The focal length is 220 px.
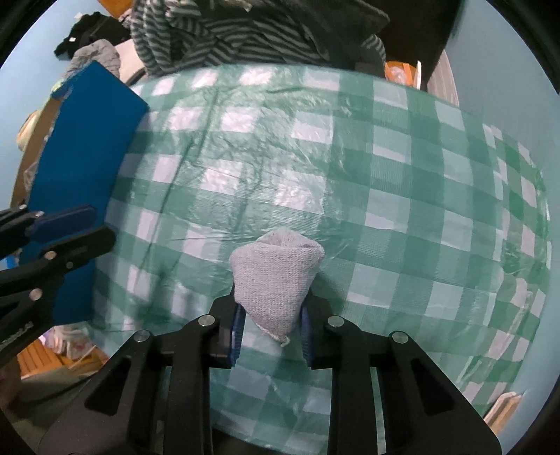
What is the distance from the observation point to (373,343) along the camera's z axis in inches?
2.58

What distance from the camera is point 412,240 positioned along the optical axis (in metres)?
0.141

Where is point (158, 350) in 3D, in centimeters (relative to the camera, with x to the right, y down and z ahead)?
(-4.2, 4.5, 6.2)

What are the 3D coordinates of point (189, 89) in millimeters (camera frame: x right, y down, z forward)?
(-99, -166, 209)

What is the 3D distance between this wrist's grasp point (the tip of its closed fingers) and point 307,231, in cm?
5.2

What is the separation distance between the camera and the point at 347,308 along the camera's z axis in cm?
14.5

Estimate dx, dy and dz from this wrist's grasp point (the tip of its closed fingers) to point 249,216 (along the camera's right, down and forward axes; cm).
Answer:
(-1.9, -4.5, 4.2)

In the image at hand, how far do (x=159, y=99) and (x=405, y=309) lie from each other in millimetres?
351

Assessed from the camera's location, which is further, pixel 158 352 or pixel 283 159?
pixel 283 159

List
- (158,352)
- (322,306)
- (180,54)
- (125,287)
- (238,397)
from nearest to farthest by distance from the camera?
1. (158,352)
2. (322,306)
3. (238,397)
4. (125,287)
5. (180,54)

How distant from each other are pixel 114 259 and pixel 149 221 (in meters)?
0.072

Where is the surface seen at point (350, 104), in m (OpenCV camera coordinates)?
(0.072, -0.112, 0.165)

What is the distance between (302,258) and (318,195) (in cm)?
8.4

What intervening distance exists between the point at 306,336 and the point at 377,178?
13.2 cm

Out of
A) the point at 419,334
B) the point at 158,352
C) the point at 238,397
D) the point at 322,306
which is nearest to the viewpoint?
the point at 158,352

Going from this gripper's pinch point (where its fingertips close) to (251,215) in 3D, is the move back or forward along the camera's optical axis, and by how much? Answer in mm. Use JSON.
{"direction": "forward", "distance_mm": 41}

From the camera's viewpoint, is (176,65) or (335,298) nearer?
(335,298)

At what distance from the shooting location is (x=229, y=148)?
18.3 cm

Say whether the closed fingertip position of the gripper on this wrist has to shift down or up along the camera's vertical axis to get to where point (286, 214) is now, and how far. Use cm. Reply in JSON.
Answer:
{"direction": "up", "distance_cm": 4.6}

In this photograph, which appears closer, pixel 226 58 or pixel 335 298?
pixel 335 298

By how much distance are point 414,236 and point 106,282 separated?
0.320 metres

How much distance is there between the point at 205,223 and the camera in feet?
0.584

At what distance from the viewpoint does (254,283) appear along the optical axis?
91 millimetres

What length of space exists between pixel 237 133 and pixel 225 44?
335 millimetres

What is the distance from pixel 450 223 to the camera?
133mm

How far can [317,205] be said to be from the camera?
16.1cm

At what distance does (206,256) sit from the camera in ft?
0.570
